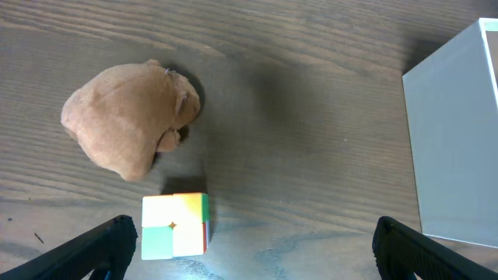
Rotating the image by a full turn, which half holds the brown plush toy, right or left?
Answer:
left
Starting from the middle of the photo, should the arm slide right or left to touch the brown plush toy?
Answer:
left
If this photo were flipped upside down, would the brown plush toy appear below the small coloured puzzle cube at pixel (175, 213)?
Answer:
yes
